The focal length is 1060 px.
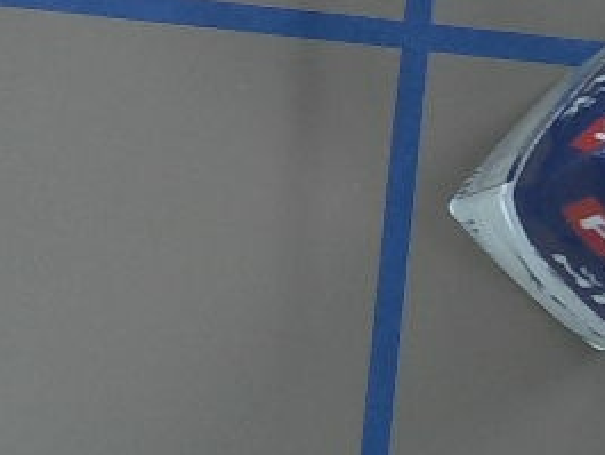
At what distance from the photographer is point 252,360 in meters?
0.371

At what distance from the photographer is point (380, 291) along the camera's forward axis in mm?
372

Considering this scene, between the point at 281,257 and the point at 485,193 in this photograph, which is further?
the point at 281,257

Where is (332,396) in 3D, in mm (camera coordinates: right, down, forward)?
(10, 59, 371)

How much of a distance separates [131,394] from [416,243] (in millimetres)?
112

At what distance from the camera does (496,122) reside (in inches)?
14.75

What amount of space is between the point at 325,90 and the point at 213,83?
4.0 cm

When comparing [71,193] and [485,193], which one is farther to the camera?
[71,193]

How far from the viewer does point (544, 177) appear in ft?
0.773

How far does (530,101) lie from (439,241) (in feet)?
0.195

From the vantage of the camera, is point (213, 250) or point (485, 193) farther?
point (213, 250)

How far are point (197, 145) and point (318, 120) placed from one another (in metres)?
0.043

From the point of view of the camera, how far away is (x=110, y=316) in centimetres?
37.2

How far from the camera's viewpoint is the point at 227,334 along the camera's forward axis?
14.63 inches

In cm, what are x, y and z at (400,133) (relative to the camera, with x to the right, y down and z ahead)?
(3.5, -3.3, 37.4)

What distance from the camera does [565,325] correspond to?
0.372 meters

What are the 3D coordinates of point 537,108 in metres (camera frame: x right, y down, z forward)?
(0.081, -0.041, 0.362)

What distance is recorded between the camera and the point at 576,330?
0.354 metres

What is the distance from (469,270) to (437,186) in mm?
32

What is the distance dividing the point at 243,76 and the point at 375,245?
0.076 metres

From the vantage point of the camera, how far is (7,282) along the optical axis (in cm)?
37.2
